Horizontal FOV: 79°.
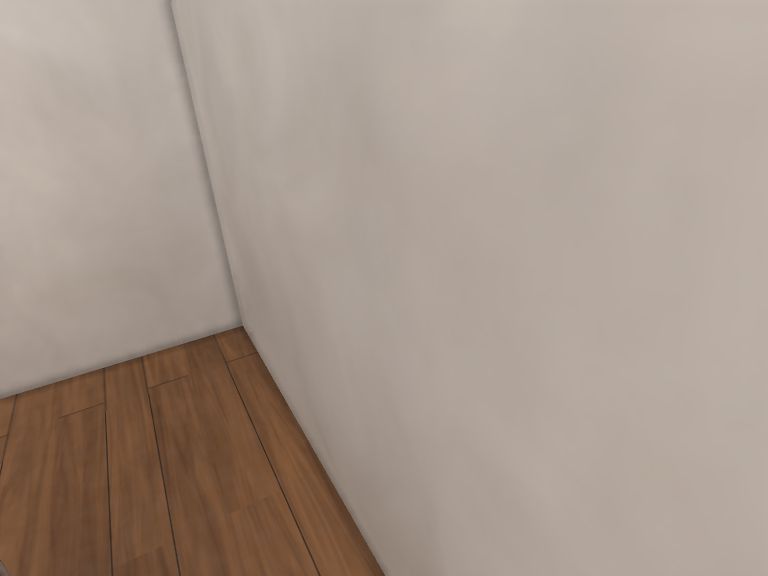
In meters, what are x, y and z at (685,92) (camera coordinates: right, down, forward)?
(0.148, -0.096, 0.227)

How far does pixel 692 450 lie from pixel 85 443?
1.556 meters

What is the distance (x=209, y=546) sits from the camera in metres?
1.058

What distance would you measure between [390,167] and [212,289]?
144.2 centimetres

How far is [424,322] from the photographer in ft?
1.724

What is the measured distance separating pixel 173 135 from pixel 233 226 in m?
0.371

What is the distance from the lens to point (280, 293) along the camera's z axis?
3.708 feet

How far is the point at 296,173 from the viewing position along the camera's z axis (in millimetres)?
779

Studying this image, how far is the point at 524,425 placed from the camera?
1.357 ft

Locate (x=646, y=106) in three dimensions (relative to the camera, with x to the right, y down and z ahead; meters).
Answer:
(0.139, -0.096, 0.245)

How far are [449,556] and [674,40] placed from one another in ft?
2.139

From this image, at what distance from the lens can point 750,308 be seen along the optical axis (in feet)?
0.747

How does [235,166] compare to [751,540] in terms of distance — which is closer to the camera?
[751,540]

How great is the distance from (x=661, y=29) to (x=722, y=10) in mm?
27

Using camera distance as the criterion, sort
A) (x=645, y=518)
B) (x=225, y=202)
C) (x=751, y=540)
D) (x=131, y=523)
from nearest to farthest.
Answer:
(x=751, y=540), (x=645, y=518), (x=131, y=523), (x=225, y=202)

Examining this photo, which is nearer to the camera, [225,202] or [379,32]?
[379,32]

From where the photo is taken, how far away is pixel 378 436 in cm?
77.4

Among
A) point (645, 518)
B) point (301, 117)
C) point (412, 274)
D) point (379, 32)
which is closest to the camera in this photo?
point (645, 518)

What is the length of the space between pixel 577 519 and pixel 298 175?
0.622 m

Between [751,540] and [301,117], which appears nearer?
[751,540]

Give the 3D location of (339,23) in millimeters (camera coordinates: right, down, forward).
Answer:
(-49, -292, 511)

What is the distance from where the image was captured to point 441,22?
36.7 cm

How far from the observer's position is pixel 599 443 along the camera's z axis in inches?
13.39
